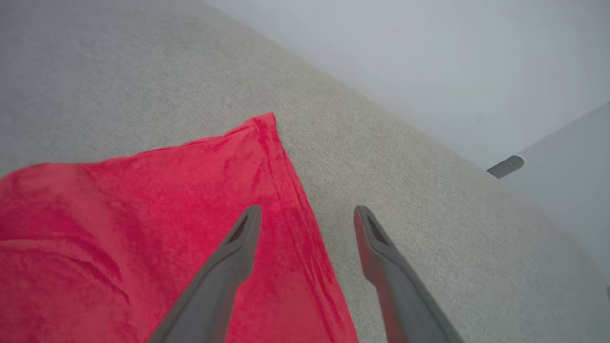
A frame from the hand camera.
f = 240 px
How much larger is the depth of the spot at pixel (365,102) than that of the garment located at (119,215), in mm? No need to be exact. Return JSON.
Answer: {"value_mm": 149}
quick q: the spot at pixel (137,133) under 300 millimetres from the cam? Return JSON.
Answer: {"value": true}
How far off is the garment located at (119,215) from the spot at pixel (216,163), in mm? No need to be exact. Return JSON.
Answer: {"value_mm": 87}
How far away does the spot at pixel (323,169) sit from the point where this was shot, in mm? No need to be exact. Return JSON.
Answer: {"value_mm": 253}
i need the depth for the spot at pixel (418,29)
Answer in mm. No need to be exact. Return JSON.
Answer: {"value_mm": 370}
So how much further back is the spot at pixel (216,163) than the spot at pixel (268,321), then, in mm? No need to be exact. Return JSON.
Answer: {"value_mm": 44}
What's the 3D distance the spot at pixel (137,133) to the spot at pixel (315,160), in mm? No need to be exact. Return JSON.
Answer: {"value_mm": 179}
